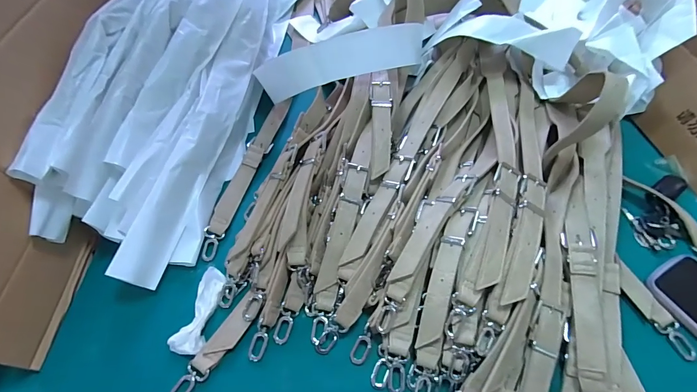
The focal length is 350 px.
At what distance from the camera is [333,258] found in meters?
0.412

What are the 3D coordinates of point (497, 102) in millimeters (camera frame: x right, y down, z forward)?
(226, -142, 532)

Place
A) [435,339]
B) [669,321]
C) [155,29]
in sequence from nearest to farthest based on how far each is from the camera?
[435,339] → [669,321] → [155,29]

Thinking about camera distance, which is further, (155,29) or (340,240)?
(155,29)

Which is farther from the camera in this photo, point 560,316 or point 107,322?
point 107,322

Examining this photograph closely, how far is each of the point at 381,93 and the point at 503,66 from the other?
24.4 centimetres

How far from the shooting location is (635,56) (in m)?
0.527

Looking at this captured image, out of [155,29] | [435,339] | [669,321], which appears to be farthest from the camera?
[155,29]

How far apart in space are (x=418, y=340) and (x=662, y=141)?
524mm

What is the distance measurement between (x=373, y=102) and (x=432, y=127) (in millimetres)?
92

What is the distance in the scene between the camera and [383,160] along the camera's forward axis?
0.456 meters

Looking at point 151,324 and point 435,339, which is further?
point 151,324

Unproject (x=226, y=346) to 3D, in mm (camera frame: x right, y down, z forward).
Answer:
(-130, 160, 374)

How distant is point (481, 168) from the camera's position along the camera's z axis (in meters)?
0.449

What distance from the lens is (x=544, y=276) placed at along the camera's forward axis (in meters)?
0.377

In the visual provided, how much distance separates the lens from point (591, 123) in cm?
41.5

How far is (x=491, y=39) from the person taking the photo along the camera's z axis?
0.549 m

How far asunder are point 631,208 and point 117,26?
74.8cm

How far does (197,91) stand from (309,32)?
0.354 m

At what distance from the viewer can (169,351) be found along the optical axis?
1.241 ft

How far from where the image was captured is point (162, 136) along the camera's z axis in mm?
461

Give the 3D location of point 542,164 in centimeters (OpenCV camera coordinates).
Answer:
(25.7, -4.2, 46.5)

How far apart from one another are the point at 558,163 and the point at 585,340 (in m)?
0.227
